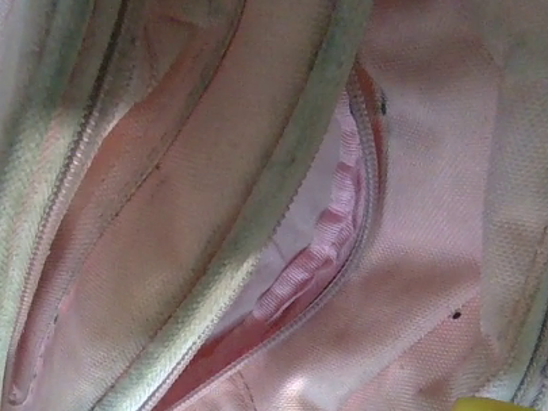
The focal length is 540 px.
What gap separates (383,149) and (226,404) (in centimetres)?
8.4

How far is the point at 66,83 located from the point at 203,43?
1.08 inches

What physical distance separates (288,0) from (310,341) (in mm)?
86

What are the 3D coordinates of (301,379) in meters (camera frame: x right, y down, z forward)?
(0.007, 0.047, 0.143)

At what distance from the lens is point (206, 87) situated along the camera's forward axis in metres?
0.106

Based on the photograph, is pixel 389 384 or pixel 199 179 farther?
pixel 389 384

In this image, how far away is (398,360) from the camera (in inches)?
5.28

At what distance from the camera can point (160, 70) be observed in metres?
0.105

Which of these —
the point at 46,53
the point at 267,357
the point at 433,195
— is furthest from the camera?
the point at 267,357

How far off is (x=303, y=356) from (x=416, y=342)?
0.030 metres

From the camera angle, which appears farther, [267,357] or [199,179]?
[267,357]

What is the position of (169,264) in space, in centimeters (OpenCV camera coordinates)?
(-2.1, 1.2, 10.6)

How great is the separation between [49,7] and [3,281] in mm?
57

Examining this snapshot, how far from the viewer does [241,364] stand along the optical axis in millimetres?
149

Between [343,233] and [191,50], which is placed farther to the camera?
[343,233]

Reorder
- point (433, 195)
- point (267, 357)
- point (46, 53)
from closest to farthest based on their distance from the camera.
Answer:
point (46, 53) < point (433, 195) < point (267, 357)

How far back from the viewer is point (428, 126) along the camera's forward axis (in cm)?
12.7

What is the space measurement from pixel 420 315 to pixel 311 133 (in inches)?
2.22

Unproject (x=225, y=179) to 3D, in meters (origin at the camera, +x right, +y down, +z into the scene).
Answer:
(-0.010, -0.005, 0.103)

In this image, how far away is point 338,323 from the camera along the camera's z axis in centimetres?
14.0

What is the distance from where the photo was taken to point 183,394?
0.505ft

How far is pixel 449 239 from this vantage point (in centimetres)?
12.8

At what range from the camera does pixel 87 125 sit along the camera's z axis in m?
0.100
